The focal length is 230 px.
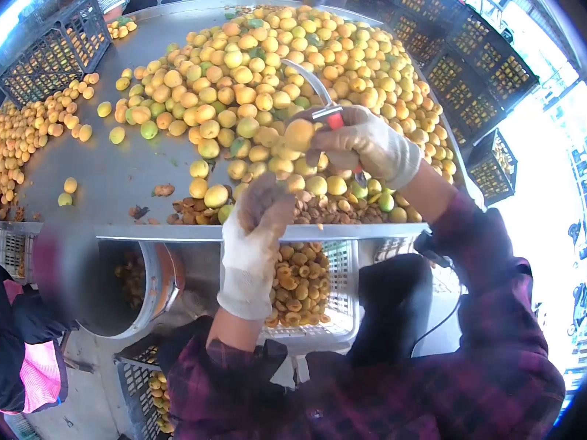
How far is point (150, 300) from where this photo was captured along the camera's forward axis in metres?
0.387

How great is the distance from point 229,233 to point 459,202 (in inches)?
10.89

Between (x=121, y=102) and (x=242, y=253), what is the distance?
0.542 meters

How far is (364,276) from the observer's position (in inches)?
23.22

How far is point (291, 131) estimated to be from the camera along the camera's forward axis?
0.816 feet

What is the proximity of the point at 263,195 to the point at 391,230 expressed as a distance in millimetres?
289

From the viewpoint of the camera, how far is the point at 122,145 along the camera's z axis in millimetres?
407

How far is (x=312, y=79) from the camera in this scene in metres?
0.209

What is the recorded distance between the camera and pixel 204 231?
34.7 centimetres

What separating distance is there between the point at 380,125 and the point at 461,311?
0.269m

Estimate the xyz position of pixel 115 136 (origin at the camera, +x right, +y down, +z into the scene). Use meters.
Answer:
(-0.419, -0.200, 0.382)

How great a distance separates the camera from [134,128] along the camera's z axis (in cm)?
43.1

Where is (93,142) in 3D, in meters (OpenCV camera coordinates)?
(-0.532, -0.210, 0.396)

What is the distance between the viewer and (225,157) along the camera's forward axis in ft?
1.459

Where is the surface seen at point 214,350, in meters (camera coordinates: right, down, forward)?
(-0.085, 0.146, 0.209)

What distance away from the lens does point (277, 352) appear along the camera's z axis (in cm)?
25.1

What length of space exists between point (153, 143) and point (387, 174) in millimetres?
487
